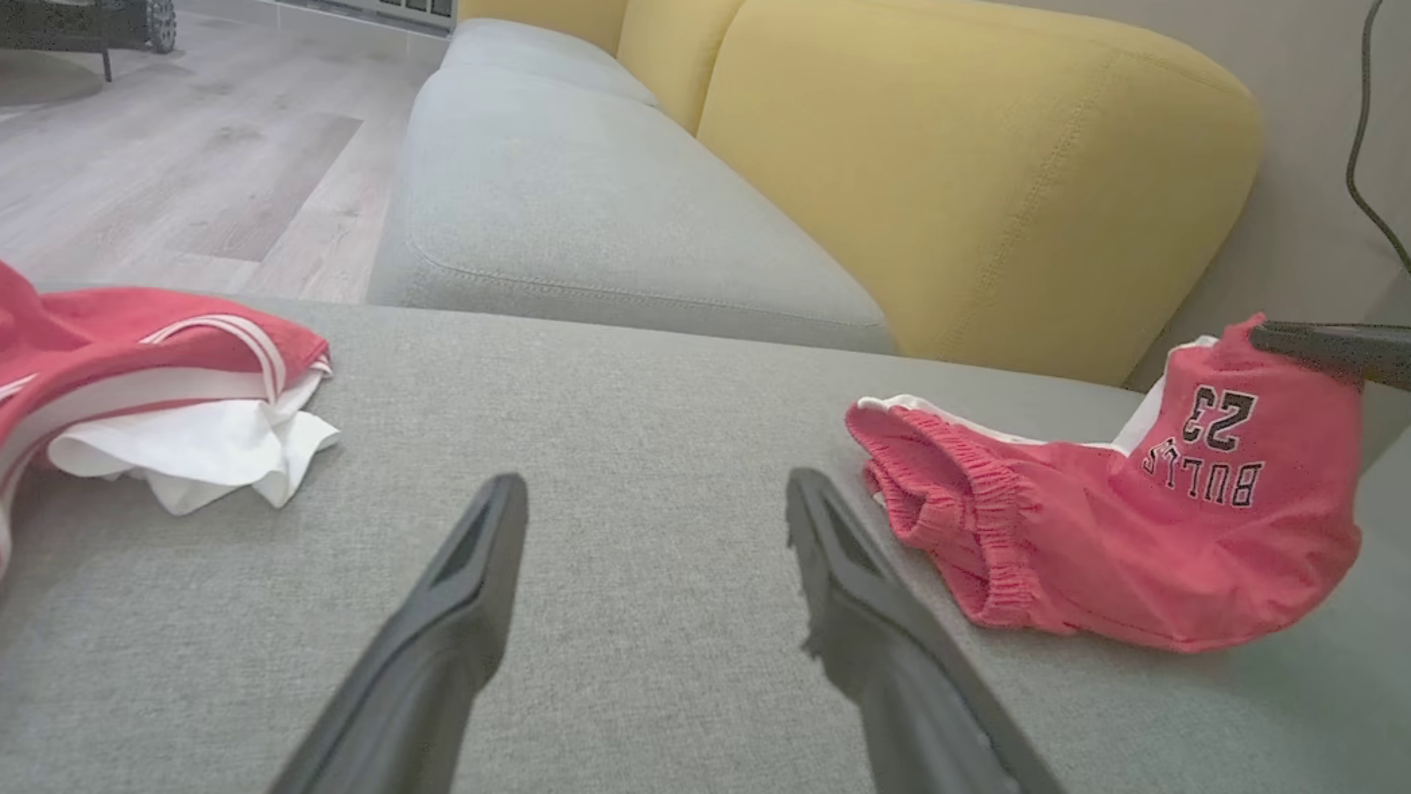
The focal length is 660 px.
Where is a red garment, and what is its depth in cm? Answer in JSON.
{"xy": [1170, 538], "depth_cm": 30.6}
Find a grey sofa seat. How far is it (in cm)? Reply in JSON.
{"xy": [572, 215], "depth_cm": 69.6}
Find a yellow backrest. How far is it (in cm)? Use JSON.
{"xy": [1003, 151], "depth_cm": 68.9}
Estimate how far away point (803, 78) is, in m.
1.119
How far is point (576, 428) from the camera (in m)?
0.342
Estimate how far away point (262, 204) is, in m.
1.457
